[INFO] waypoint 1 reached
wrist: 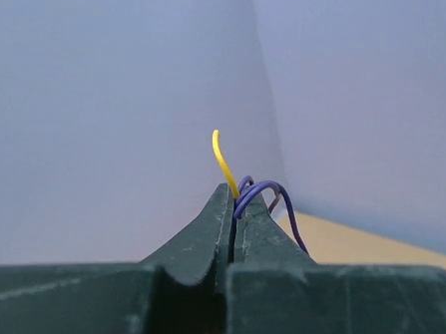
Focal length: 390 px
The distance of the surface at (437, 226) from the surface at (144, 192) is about 25.0 inches.
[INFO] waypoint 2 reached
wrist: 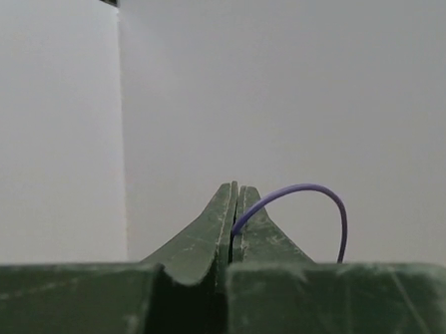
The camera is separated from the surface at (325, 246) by 23.0 inches.
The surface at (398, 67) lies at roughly 20.0 inches from the camera.
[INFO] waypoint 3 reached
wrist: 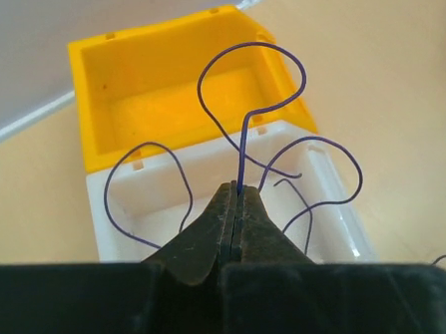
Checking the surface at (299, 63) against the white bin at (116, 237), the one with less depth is the white bin at (116, 237).
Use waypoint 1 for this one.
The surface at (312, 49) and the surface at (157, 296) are 34.0 inches apart.
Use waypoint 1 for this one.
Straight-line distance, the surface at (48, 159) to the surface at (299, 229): 26.2 inches.
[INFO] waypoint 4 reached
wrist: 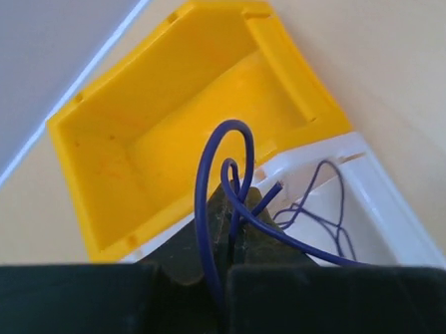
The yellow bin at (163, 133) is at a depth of 13.3 inches.
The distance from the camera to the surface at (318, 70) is 11.2 inches.
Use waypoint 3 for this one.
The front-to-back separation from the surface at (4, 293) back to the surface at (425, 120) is 12.9 inches.
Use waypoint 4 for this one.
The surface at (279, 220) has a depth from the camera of 11.0 inches.
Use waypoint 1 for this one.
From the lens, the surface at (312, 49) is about 32.9 inches away.
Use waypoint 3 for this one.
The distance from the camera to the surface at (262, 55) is 13.6 inches.
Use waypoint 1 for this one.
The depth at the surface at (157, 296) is 1.6 inches.
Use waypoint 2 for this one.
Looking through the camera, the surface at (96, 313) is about 1.3 inches away.
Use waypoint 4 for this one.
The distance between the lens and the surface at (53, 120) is 11.6 inches.
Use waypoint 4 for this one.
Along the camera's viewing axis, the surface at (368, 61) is 10.6 inches out.
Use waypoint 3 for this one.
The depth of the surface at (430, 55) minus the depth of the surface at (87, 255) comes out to 2.6 inches.
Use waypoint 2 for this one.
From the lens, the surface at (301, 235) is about 23.3 inches away.
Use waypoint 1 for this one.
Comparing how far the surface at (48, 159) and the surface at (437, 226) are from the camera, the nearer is the surface at (48, 159).
